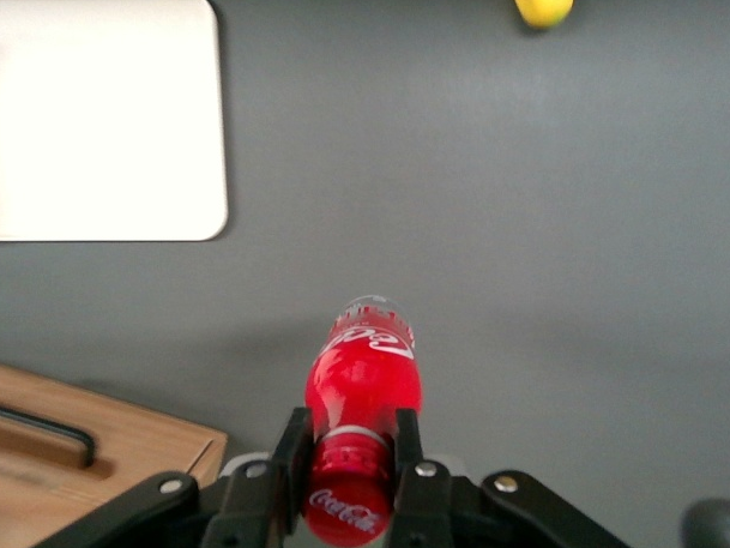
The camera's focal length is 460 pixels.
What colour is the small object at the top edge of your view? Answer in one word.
Yellow

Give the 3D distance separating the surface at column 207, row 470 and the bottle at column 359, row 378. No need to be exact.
43 cm

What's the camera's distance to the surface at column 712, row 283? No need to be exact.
53 cm

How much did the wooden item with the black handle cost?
I can't tell its price from the photo.

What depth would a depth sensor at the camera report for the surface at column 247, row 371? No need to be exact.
56 cm

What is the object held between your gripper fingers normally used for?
It is normally used for holding a drink.

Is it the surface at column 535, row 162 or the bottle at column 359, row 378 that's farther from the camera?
The surface at column 535, row 162

